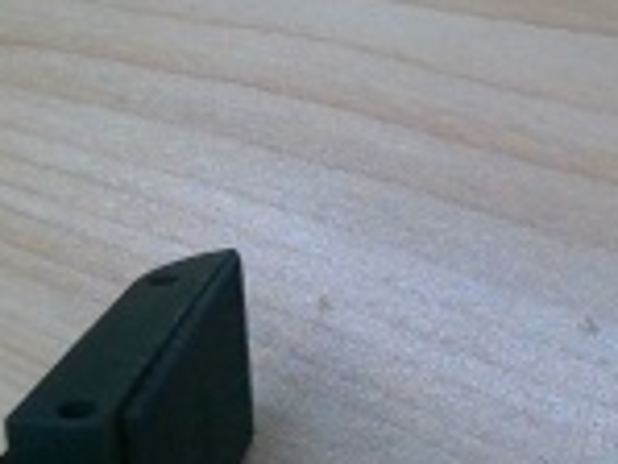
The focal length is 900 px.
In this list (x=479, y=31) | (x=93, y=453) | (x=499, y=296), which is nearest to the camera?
(x=93, y=453)

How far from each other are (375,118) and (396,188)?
0.041 feet

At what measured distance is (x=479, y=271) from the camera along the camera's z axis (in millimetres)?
114

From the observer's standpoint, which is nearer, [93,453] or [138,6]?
[93,453]

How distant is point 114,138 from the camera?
0.435 ft

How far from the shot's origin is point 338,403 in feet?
0.35

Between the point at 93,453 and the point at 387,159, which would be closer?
the point at 93,453

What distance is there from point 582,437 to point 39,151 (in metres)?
0.08

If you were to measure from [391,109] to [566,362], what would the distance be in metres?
0.04

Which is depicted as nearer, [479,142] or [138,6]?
[479,142]

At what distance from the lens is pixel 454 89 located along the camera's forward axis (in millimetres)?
130

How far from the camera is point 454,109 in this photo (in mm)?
128

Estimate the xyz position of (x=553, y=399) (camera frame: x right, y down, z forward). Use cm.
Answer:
(2.9, 2.0, 10.4)

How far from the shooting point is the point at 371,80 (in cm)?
13.3

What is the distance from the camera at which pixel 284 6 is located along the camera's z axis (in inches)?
5.61

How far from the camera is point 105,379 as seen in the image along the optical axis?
7.1 centimetres

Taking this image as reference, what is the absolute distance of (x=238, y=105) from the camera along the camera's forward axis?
0.436 feet

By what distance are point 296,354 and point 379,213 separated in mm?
23

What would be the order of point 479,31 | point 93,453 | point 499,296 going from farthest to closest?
point 479,31 > point 499,296 > point 93,453

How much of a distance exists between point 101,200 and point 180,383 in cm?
5.6

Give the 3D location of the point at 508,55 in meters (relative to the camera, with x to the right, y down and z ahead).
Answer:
(0.030, -0.026, 0.132)

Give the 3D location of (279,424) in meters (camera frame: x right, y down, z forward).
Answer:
(-0.003, 0.023, 0.107)

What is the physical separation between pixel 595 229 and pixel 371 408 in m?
0.04
